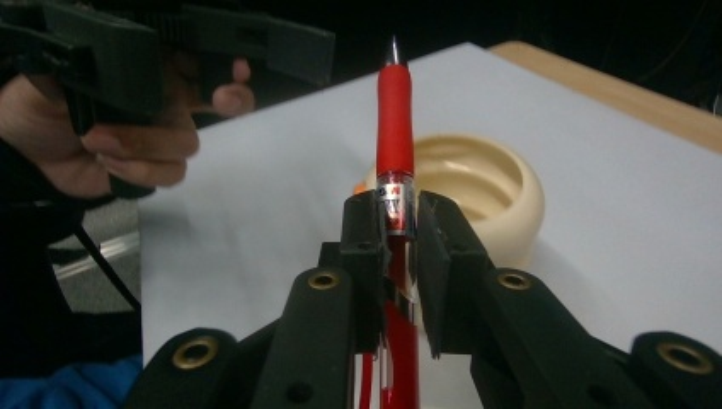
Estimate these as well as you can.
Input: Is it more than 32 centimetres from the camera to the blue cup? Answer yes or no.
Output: Not in this picture.
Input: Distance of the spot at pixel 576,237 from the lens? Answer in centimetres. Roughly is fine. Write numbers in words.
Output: Twenty-nine centimetres.
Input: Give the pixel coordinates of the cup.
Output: 477,183
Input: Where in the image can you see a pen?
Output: 394,109
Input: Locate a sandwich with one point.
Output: Not found.
